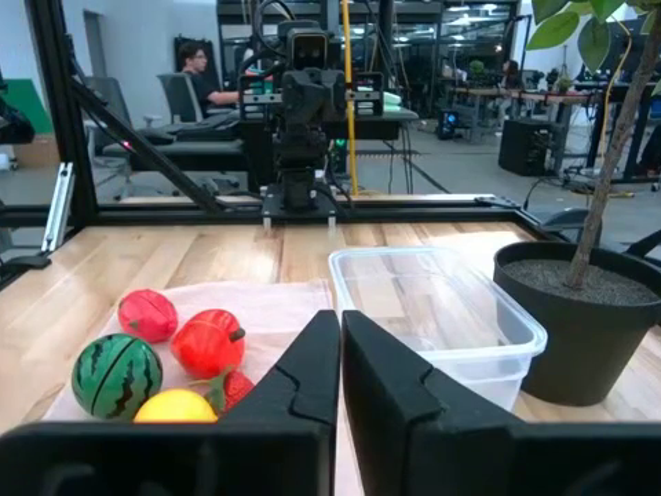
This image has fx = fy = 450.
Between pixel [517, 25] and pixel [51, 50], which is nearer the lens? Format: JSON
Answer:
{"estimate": "pixel [51, 50]"}
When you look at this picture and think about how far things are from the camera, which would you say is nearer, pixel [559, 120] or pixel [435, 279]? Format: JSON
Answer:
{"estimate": "pixel [435, 279]"}
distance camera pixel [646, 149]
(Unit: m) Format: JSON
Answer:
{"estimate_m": 4.97}
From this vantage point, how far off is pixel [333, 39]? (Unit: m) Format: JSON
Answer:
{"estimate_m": 0.58}
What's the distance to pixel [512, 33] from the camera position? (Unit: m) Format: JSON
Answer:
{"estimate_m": 5.08}
